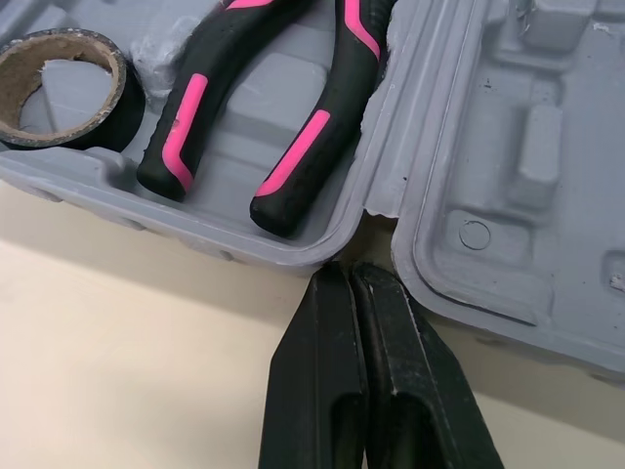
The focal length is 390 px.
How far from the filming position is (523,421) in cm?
8.8

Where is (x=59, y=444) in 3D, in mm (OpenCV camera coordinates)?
(-65, 54, 97)

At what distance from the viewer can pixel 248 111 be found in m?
0.12

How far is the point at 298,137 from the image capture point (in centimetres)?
9.6

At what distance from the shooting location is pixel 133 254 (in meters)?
0.11

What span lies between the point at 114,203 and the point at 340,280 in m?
0.06

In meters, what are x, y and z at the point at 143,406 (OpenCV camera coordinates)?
(-0.044, 0.045, 0.098)

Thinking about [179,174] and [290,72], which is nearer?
[179,174]

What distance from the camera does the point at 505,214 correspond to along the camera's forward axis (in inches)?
3.90

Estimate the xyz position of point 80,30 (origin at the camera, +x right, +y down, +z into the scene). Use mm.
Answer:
(-67, -59, 110)

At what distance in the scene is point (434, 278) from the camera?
0.249ft

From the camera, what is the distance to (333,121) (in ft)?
0.32

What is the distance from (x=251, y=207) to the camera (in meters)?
0.09

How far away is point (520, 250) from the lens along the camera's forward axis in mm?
96

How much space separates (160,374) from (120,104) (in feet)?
0.24

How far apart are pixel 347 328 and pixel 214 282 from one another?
50mm

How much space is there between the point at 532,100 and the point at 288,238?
83mm

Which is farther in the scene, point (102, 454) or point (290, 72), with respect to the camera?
point (290, 72)

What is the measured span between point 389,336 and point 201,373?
0.06 metres

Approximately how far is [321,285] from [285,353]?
2.1 centimetres
